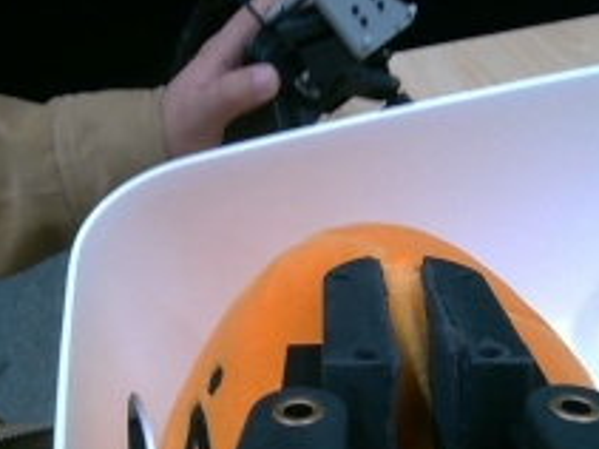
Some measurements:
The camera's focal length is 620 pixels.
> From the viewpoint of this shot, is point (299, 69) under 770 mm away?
yes
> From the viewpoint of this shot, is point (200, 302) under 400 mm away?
yes
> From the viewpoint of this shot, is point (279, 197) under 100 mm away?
no
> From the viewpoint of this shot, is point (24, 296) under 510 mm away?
no
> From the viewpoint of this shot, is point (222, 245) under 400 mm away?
yes
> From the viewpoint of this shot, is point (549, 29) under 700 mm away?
yes
